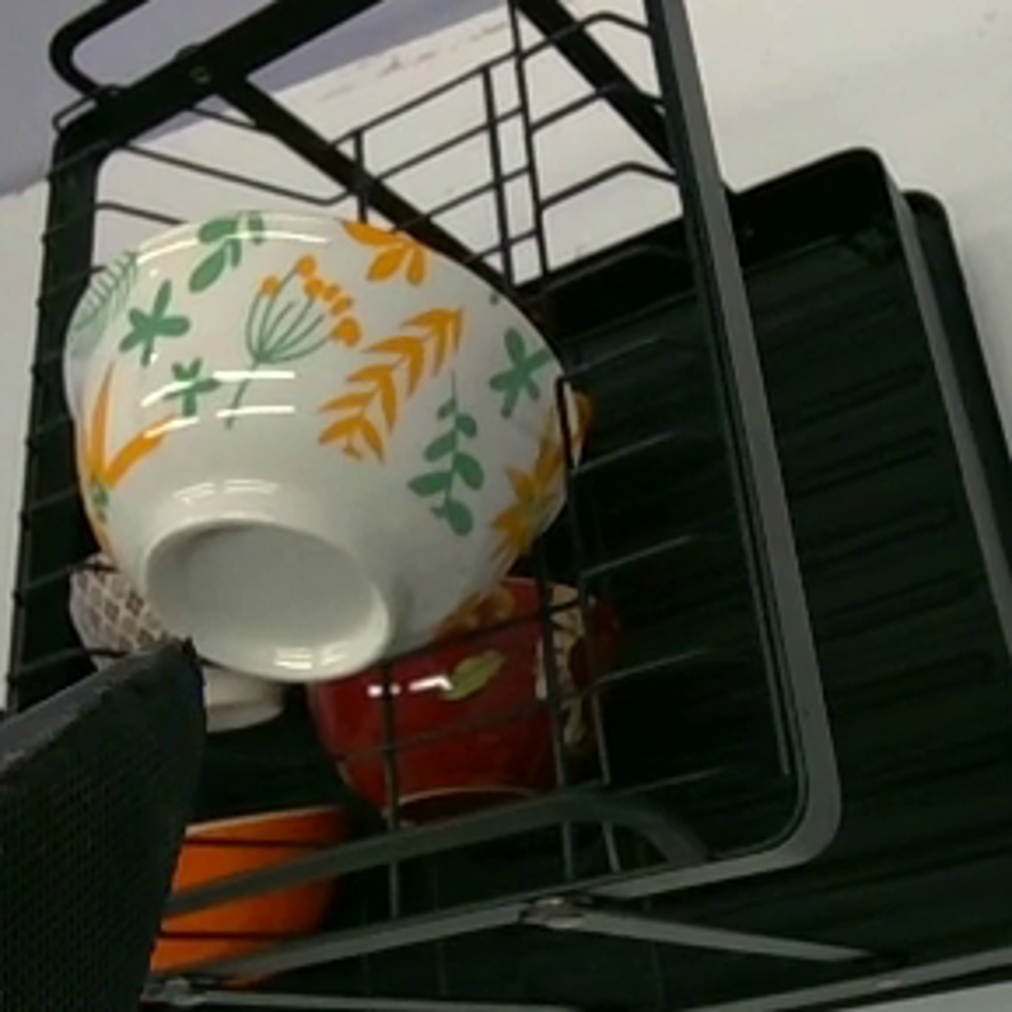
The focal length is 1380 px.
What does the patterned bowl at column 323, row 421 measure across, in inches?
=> 3.6 inches
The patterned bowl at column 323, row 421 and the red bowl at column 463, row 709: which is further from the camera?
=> the red bowl
